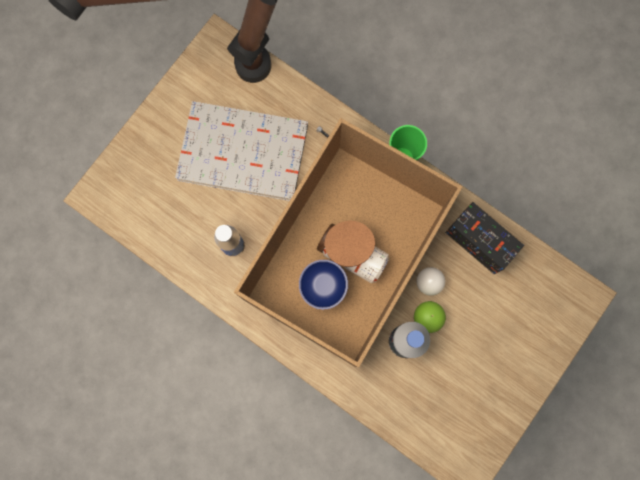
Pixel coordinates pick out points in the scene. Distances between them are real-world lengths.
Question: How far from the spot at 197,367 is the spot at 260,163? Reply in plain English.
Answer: As the crow flies, the spot at 260,163 to the spot at 197,367 is 0.93 meters.

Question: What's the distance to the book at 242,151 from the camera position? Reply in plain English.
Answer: The camera is separated from the book at 242,151 by 1.49 meters.

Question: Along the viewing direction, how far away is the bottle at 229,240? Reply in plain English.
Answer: The bottle at 229,240 appears at a camera distance of 1.35 meters.

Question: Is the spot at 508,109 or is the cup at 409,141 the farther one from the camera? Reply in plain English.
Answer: Comparing the spot at 508,109 with the cup at 409,141, the object at greater depth is the spot at 508,109.

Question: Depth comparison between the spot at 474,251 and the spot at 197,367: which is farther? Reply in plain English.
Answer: As for the spot at 474,251 and the spot at 197,367, the farther away is the spot at 197,367.

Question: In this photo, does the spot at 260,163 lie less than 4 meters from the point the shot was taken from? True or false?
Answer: true

